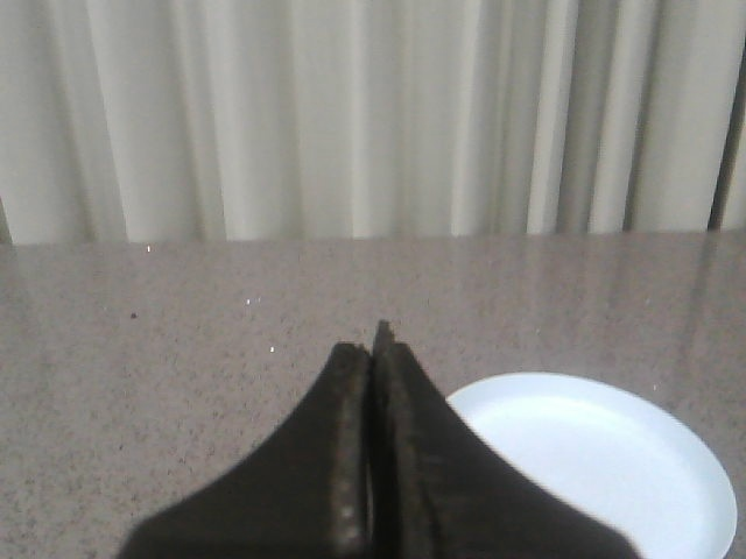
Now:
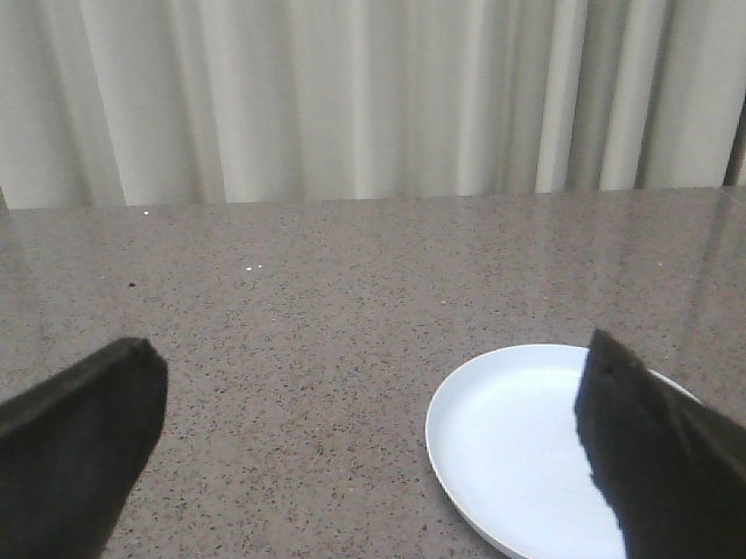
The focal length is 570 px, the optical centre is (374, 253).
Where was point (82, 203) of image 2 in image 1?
[85, 238]
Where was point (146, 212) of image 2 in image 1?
[148, 247]
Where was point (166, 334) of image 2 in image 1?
[166, 363]
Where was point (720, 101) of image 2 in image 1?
[702, 149]
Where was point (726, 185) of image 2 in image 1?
[711, 229]
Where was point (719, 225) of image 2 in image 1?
[704, 266]
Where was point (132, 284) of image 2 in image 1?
[134, 315]
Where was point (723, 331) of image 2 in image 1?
[708, 364]
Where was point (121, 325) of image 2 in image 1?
[122, 353]
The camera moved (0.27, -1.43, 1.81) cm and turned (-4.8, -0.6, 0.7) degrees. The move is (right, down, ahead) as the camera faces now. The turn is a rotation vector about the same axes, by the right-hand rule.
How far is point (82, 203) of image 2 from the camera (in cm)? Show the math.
Match in image 1: (85, 238)
Lens distortion: small
With the camera's turn undone = (85, 238) rotated by (4.8, 0.6, -0.7) degrees = (90, 194)
Shift in y = 194 - 203 = -9 px, too small to triangulate
Depth by eye ≈ 78.6 cm
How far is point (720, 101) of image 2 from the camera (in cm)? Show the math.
Match in image 1: (702, 149)
Lens distortion: small
With the camera's turn undone = (702, 149) rotated by (4.8, 0.6, -0.7) degrees = (715, 94)
Shift in y = 94 - 101 = -7 px, too small to triangulate
Depth by eye ≈ 70.9 cm
